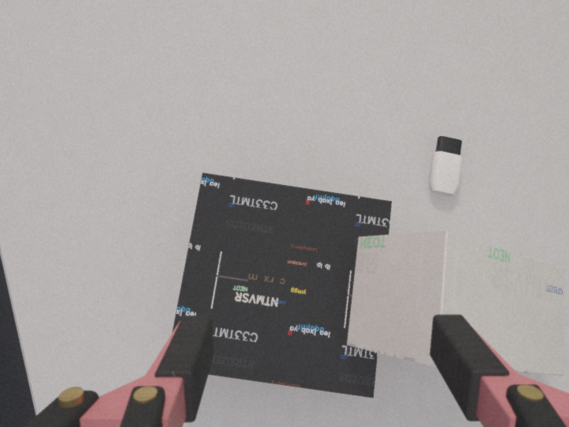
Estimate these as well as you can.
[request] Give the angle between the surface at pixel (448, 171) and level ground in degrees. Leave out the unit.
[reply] 0
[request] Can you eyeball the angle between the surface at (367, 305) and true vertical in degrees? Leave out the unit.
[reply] 30
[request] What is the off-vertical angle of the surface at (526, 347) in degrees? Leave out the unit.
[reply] 60
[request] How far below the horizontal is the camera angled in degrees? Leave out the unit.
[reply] 78
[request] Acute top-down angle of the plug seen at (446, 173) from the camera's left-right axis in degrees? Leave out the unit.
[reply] 78
